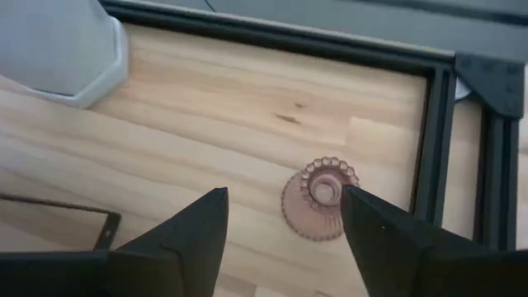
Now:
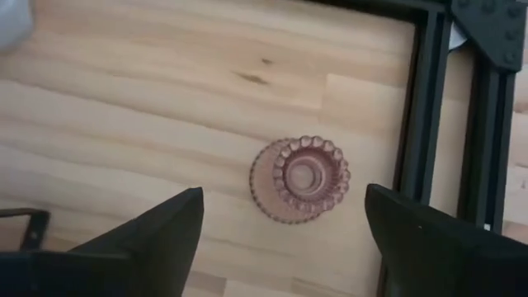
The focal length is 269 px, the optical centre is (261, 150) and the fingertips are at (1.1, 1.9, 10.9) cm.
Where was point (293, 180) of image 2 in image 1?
[317, 195]
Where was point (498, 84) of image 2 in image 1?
[503, 128]
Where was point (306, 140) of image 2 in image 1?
[326, 160]
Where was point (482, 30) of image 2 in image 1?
[484, 85]
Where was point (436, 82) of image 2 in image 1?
[445, 124]
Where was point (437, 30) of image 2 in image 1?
[444, 83]
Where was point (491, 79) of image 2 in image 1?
[496, 124]
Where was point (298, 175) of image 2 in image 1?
[321, 192]
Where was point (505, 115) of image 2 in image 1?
[511, 155]
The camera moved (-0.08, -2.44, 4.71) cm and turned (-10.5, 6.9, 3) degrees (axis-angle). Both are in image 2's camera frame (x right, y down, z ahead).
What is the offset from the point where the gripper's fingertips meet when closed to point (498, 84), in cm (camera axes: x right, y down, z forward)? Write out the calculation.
In image 1: (503, 128)
Lens distortion: small
Without the rotation = (503, 128) rotated by (10.5, -6.9, -3) degrees = (454, 70)
Disparity in x = 454 - 498 = -44 px
Pixels from centre = 454 - 261 = 193 px
Depth = (focal length × move right - pixels from centre × move ahead) / disparity = (269 × (-0.08) - 193 × 4.71) / (-44) = (-21.52 - 909.03) / (-44) = -930.55 / (-44) = 21.1 cm
Right of the camera ≈ 18.9 cm
Down from the camera ≈ -5.3 cm
From the fingertips = (right, down, depth) - fingertips = (18.9, -5.3, 21.1) - (1.1, 1.9, 10.9) = (17.8, -7.2, 10.2) cm
Between the fingers? no
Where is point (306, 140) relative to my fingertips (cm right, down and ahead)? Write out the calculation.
In image 1: (326, 160)
Lens distortion: small
Without the rotation = (326, 160) rotated by (10.5, -6.9, -3) degrees = (292, 108)
Disparity in y = 108 - 140 = -32 px
Pixels from centre = 108 - 150 = -42 px
Depth = (focal length × move down - pixels from centre × move ahead) / disparity = (269 × (-2.44) - (-42) × 4.71) / (-32) = (-656.36 - (-197.82)) / (-32) = -458.54 / (-32) = 14.3 cm
Right of the camera = (x - centre x) × depth / focal length = (306 - 261) × 14.3 / 269 = 2.4 cm
Down from the camera = (y - centre y) × depth / focal length = (140 - 150) × 14.3 / 269 = -0.5 cm
From the fingertips = (right, down, depth) - fingertips = (2.4, -0.5, 14.3) - (1.1, 1.9, 10.9) = (1.3, -2.4, 3.4) cm
Between the fingers? no
